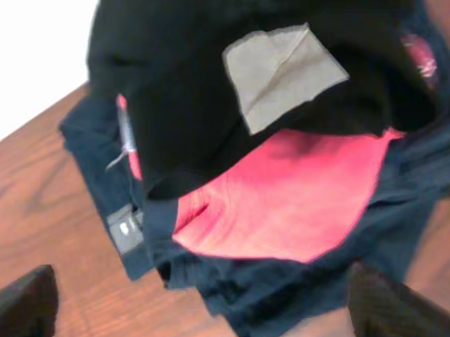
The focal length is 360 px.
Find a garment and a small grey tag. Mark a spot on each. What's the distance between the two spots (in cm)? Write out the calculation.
Garment: at (162, 38), depth ≈ 23.2 cm
Small grey tag: at (126, 219), depth ≈ 33.6 cm
Gap in the image plane ≈ 14.1 cm
Depth gap = 33.6 − 23.2 = 10.4 cm
Distance = √(gap in the image plane² + depth gap²) = √(14.1² + 10.4²) = 17.5 cm
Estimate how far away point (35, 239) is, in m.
0.412
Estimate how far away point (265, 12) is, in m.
0.219
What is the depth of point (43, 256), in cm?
40.4
